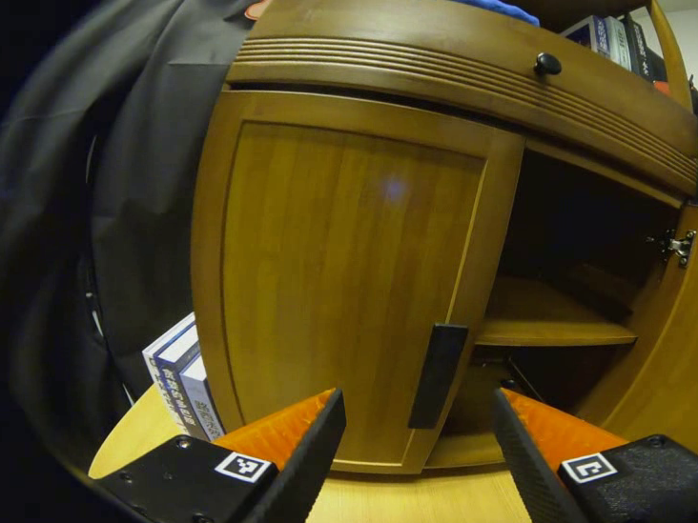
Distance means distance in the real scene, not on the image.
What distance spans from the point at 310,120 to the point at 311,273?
13.7 centimetres

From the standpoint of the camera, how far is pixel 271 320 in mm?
272

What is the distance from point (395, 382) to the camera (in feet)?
0.939

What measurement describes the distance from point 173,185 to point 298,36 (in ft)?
1.542

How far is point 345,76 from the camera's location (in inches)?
7.76

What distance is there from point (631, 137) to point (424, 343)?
1.041 feet

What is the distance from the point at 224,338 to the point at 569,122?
1.302 ft

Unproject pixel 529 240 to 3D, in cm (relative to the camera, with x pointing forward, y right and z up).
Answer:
(50.9, 34.4, 4.5)

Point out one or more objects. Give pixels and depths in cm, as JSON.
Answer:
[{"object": "drawer knob", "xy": [546, 63], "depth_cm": 16.3}, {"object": "shelf", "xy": [545, 328], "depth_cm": 28.1}, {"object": "dark handle", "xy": [438, 375], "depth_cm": 26.2}, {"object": "wooden shoe cabinet", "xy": [470, 60], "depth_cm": 18.1}]

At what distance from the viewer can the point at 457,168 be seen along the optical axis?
0.685ft

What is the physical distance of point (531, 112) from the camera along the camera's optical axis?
7.40 inches

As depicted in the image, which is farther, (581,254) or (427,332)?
(581,254)

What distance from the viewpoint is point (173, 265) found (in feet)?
1.957

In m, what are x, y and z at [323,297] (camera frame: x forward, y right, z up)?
(0.258, -0.022, -0.035)

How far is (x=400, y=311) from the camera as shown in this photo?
0.256m

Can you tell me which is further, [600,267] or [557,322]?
[600,267]

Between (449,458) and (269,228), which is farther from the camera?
(449,458)

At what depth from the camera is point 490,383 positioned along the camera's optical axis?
0.551m
